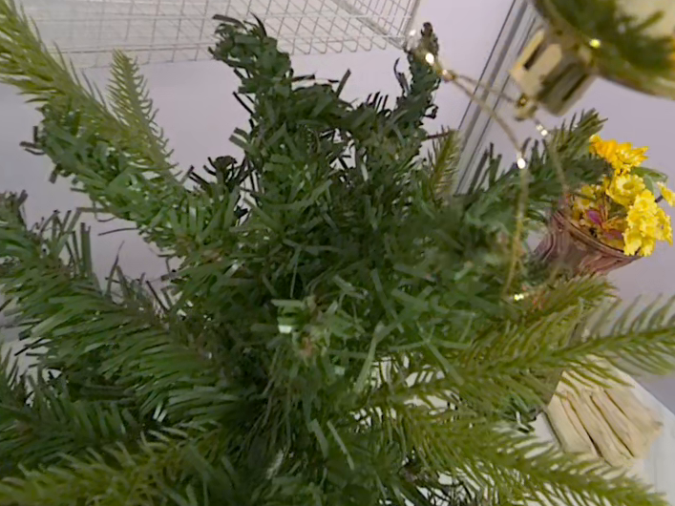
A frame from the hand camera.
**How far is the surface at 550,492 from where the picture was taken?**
It's about 18.3 cm away.

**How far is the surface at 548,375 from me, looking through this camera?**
19.0 cm.

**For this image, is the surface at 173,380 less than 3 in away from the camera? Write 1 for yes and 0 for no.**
0

